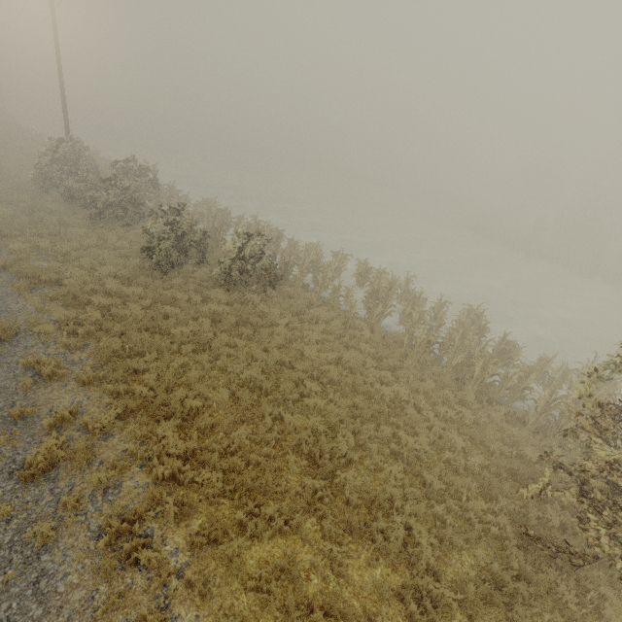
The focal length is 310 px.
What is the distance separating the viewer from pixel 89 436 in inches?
247

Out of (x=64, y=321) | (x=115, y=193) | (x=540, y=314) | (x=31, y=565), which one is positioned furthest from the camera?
(x=540, y=314)

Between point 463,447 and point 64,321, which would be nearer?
point 463,447

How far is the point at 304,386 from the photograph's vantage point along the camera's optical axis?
973cm

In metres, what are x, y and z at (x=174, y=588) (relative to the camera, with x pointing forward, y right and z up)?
(4.99, -2.19, -4.45)

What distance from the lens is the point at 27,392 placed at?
7551 millimetres

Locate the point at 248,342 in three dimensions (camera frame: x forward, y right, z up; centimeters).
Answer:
(1087, -219, -110)

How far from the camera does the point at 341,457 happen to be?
7773 millimetres

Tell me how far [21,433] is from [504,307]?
23197 mm

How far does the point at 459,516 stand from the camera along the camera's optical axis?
7.04m

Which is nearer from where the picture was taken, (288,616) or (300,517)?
(288,616)

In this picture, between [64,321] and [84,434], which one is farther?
[64,321]

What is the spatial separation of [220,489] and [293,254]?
1289cm

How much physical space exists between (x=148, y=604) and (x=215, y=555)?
1124 mm

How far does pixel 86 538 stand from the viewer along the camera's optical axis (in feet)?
17.4

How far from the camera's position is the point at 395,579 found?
581cm

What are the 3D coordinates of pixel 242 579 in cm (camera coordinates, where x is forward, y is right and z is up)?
(537, -118, -464)

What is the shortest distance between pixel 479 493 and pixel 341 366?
5165 mm

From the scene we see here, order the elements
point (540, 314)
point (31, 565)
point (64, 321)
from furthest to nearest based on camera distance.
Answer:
point (540, 314)
point (64, 321)
point (31, 565)

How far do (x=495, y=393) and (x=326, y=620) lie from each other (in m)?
8.78

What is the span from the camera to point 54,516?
216 inches

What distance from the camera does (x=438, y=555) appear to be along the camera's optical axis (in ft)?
20.3
